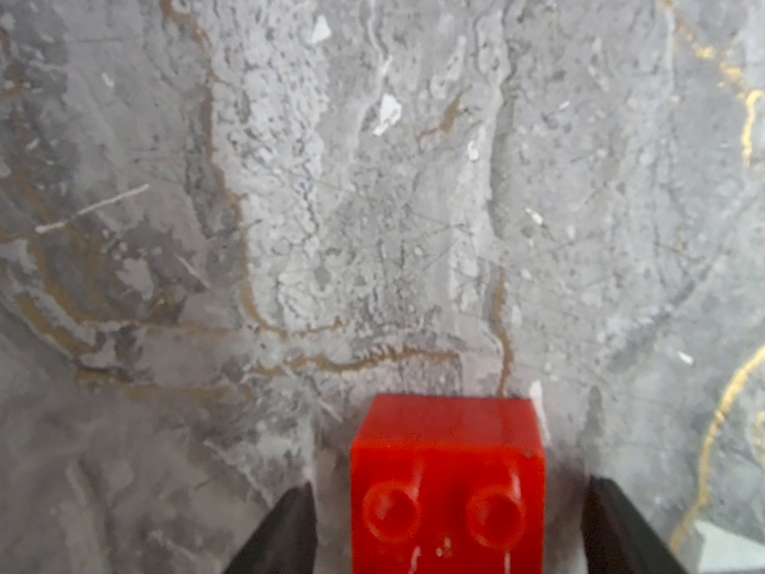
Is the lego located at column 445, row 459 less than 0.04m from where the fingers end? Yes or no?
yes
